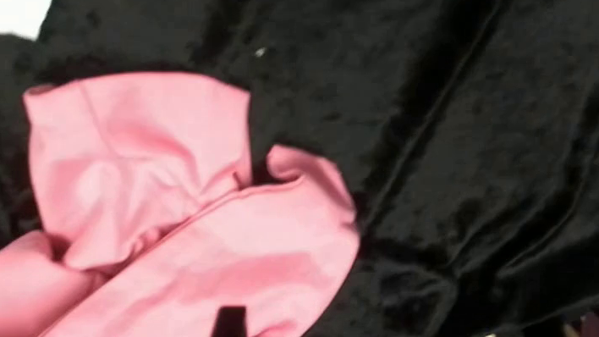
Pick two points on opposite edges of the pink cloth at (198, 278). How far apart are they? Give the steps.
Actual size ≈ 17.6 cm
Endpoints: (40, 211), (309, 326)
Size in pixels = sqrt((309 - 40)^2 + (326 - 211)^2) = 293 px
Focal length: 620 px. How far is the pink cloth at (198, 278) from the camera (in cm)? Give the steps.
Depth = focal length * actual size / size in pixels = 620 * 17.6 / 293 = 37.2 cm
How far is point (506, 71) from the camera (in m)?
0.32
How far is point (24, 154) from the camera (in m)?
0.36
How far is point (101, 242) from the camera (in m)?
0.38
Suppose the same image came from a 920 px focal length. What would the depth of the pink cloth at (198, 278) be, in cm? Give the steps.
Depth = focal length * actual size / size in pixels = 920 * 17.6 / 293 = 55.3 cm
